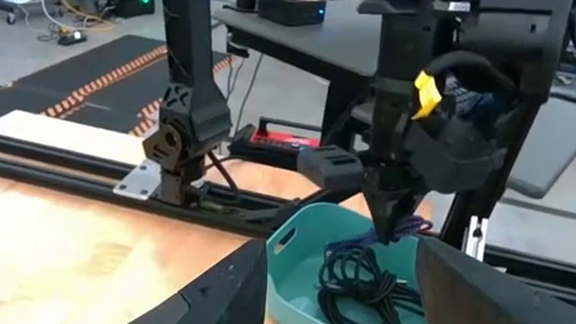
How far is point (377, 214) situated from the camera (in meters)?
0.374

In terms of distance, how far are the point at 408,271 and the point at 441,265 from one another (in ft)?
1.280

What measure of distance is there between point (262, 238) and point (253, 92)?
263.9 cm

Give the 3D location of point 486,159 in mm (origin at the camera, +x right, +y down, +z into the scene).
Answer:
(148, -2, 308)

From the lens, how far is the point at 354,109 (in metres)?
0.779

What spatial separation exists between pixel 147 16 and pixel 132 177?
4.480 m

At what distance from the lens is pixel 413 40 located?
317mm

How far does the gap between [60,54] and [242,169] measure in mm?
3259

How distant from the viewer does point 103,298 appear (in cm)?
43.4

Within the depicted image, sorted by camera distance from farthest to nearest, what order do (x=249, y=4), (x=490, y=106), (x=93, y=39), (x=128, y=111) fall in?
1. (x=93, y=39)
2. (x=128, y=111)
3. (x=249, y=4)
4. (x=490, y=106)

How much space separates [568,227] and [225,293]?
8.447 feet

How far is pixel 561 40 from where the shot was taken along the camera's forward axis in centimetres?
27.7

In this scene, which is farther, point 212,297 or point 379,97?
point 379,97

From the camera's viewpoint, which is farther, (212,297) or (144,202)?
(144,202)

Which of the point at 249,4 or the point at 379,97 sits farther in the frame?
the point at 249,4

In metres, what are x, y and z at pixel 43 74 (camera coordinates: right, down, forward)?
(-1.692, -0.604, 2.973)

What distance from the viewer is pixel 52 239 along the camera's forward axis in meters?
0.499

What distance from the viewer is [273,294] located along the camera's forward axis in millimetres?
401

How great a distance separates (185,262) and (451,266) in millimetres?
446

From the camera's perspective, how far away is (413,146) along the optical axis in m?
0.331

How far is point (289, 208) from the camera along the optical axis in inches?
20.25

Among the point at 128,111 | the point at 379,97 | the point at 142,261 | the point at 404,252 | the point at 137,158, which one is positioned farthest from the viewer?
the point at 128,111

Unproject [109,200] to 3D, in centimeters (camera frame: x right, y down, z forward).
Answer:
(-23.8, 5.2, 56.2)
